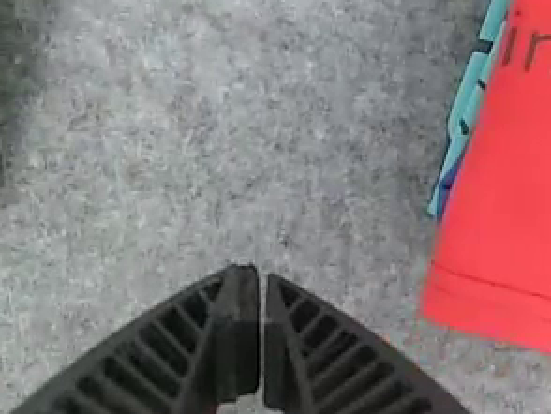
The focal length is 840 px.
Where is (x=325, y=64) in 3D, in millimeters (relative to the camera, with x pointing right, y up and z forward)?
(17, 48, 279)

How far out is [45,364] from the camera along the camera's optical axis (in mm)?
281

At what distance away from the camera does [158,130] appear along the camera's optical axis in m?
0.276

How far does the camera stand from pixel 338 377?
0.112m

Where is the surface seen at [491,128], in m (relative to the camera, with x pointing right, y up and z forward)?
(0.063, 0.023, 0.241)

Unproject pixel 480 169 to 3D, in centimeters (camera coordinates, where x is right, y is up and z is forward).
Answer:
(6.0, 1.1, 24.3)

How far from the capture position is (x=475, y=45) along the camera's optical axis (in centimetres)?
28.1

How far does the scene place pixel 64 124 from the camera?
0.896 feet

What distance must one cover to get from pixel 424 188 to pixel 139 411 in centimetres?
19.8

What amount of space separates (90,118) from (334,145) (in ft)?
0.262

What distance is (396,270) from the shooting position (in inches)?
11.36

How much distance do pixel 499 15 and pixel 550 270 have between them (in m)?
0.087

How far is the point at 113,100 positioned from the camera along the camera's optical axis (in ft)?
0.898

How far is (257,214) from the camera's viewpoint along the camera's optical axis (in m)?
0.282

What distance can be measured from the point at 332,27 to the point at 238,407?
13.1 cm

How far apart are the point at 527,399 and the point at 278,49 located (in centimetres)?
15.0

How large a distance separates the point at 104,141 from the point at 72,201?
2.2 centimetres

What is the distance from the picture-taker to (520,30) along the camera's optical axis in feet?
0.775
